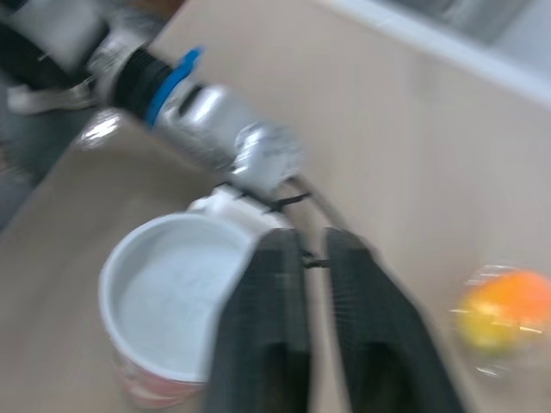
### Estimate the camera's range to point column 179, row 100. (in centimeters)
Approximately 24.6 cm.

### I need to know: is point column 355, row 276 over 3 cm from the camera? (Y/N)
Y.

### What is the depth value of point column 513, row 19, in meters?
Approximately 0.800 m.

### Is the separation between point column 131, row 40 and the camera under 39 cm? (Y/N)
Y.

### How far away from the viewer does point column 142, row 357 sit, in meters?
Approximately 0.111 m.

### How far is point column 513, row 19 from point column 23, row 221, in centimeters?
Approximately 104.7 cm.

